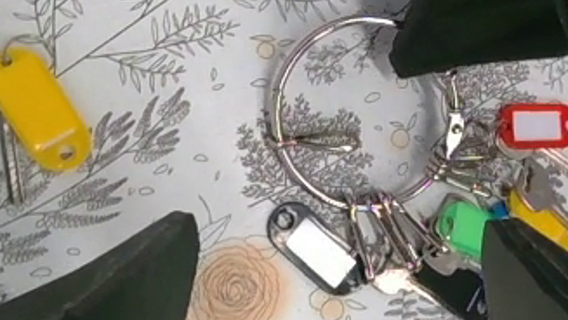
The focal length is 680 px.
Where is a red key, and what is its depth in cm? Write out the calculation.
Location: (528, 124)
Opposite edges: (539, 105), (539, 148)
Size in pixels = 148 - 105 = 43 px
Real size: about 2.1 cm
Distance = focal length * real size / size in pixels = 680 * 2.1 / 43 = 33.2 cm
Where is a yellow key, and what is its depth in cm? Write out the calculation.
Location: (19, 80)
Opposite edges: (0, 52), (75, 167)
Size in pixels = sqrt((75 - 0)^2 + (167 - 52)^2) = 137 px
Real size: about 4.9 cm
Distance = focal length * real size / size in pixels = 680 * 4.9 / 137 = 24.3 cm
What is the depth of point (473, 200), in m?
0.320
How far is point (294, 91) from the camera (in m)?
0.289
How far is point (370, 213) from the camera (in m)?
0.300
